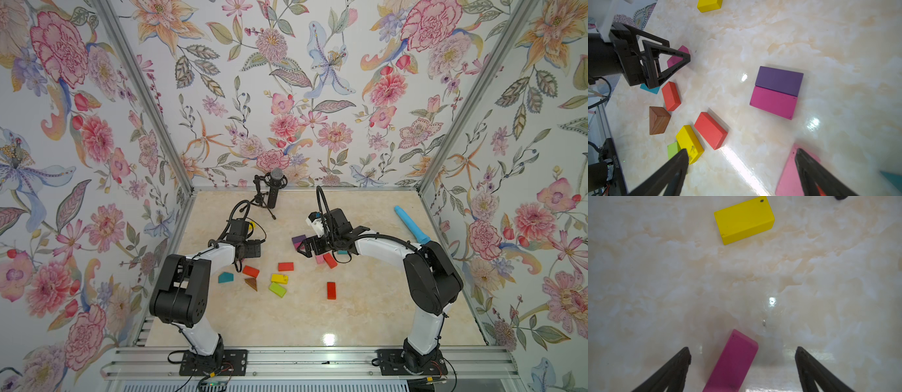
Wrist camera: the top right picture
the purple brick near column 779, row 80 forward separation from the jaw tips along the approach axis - 8.1 centimeters
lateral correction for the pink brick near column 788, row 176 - right
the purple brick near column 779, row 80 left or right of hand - right
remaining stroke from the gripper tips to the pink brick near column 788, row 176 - 1.3 centimeters
